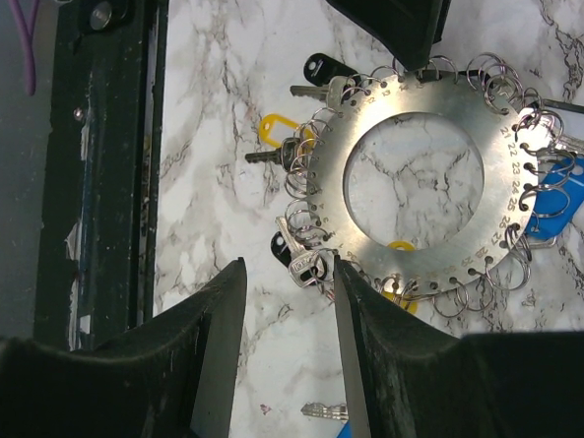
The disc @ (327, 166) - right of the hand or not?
yes
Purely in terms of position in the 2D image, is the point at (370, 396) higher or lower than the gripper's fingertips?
lower
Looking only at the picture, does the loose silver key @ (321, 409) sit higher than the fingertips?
no
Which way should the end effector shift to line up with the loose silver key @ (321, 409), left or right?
right
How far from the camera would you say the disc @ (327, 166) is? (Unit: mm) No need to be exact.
264 mm
